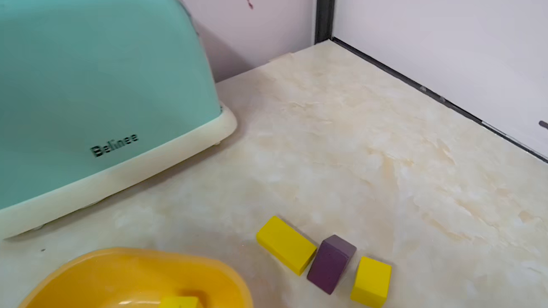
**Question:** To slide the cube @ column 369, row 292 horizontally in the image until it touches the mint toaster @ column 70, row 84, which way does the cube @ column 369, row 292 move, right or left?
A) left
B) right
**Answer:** A)

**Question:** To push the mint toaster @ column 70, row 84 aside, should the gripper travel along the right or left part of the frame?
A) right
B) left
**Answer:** B)

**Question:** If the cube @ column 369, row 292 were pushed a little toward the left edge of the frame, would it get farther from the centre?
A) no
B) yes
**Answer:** A)

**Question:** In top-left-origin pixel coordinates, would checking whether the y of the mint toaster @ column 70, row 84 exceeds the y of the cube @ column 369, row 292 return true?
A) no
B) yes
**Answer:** A)

